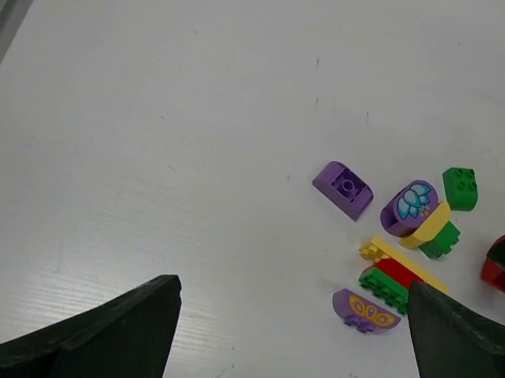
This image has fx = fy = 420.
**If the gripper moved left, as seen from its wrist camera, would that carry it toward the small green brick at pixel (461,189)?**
No.

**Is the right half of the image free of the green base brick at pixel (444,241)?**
No.

